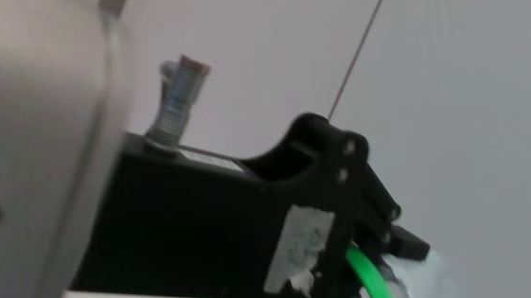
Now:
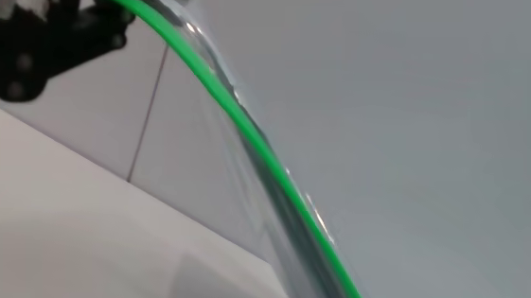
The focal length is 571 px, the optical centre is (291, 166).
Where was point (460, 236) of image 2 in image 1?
out of view
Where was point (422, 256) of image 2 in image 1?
out of view
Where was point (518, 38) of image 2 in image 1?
out of view
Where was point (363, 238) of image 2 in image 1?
out of view
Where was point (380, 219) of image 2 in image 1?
out of view
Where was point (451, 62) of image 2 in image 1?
out of view
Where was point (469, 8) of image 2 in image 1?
out of view
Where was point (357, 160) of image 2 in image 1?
out of view
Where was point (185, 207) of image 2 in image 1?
out of view
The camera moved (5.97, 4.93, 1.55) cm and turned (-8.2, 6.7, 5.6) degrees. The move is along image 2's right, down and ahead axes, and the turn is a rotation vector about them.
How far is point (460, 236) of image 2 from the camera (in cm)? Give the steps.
Match in image 1: out of view, so can't triangulate
Estimated depth ≈ 40.4 cm
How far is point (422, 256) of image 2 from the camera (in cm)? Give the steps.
Match in image 1: out of view, so can't triangulate
Estimated depth ≈ 42.1 cm
